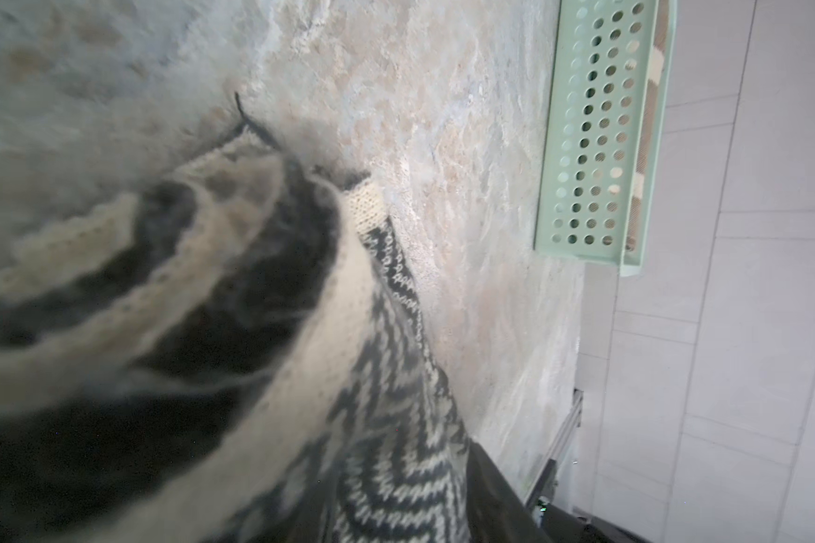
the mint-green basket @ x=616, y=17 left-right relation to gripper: Right
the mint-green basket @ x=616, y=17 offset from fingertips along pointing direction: 293 mm
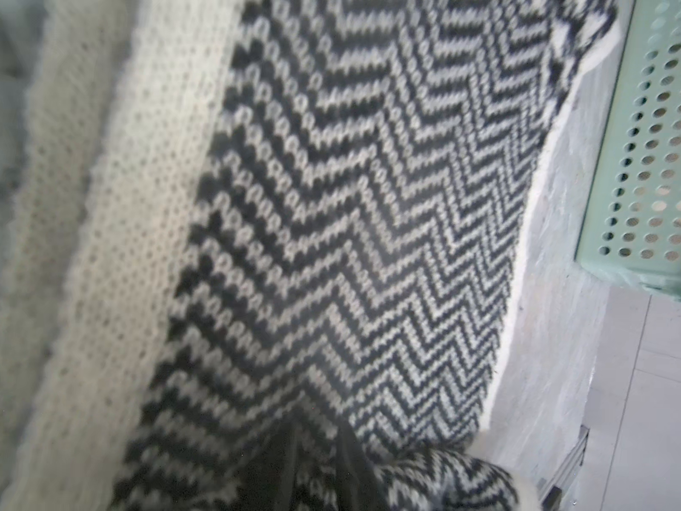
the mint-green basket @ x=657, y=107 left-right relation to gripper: Right
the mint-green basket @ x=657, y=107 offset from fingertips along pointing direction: 246 mm
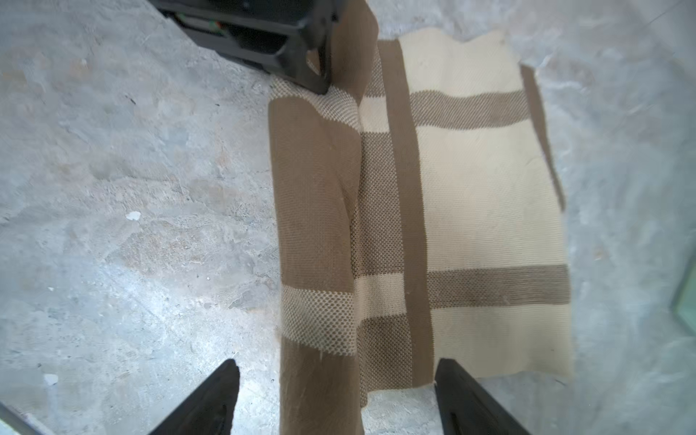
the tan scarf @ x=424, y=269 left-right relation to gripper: Right
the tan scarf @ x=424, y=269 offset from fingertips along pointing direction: 120 mm
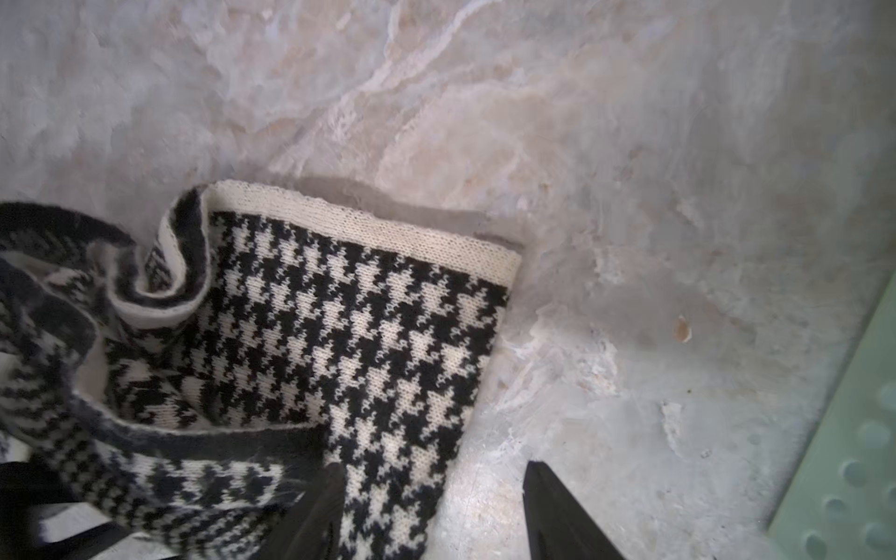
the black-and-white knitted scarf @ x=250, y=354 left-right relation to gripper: Left
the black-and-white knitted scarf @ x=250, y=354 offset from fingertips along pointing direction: 101 mm
